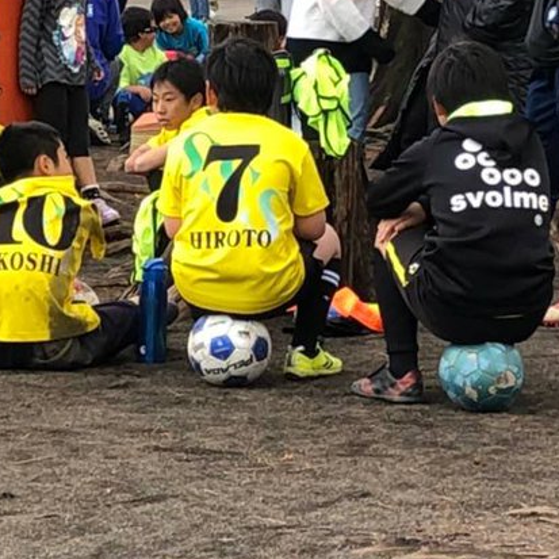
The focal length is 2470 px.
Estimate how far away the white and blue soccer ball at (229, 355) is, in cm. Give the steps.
Endpoints: (186, 350), (273, 350)
Physical span ~ 28.3 cm
Span in pixels = 273 - 186 = 87 px
Distance from the camera = focal length * physical span / span in pixels = 2470 * 28.3 / 87 = 803.5 cm
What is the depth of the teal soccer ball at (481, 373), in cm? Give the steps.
Endpoints: (437, 374), (525, 374)
Physical span ~ 26.8 cm
Span in pixels = 525 - 437 = 88 px
Distance from the camera = focal length * physical span / span in pixels = 2470 * 26.8 / 88 = 752.2 cm
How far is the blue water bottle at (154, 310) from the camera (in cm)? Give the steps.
Endpoints: (154, 258), (156, 363)
Physical span ~ 36.4 cm
Span in pixels = sqrt((156 - 154)**2 + (363 - 258)**2) = 105 px
Distance from the camera = focal length * physical span / span in pixels = 2470 * 36.4 / 105 = 856.3 cm
